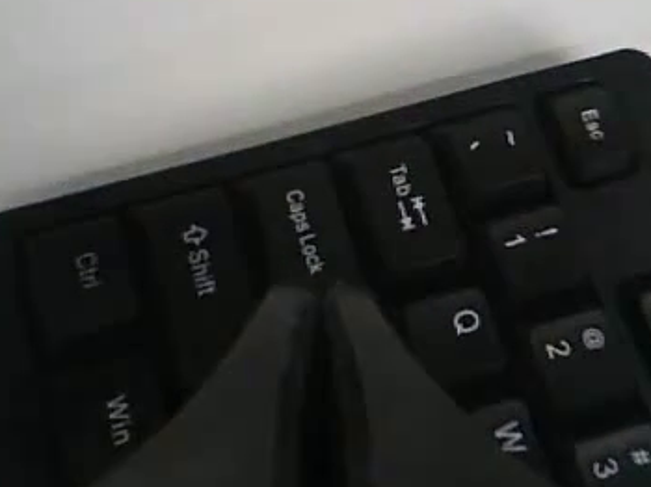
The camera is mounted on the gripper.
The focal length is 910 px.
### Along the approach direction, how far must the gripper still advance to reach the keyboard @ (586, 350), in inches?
1.2 inches.

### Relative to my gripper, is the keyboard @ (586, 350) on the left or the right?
Right.

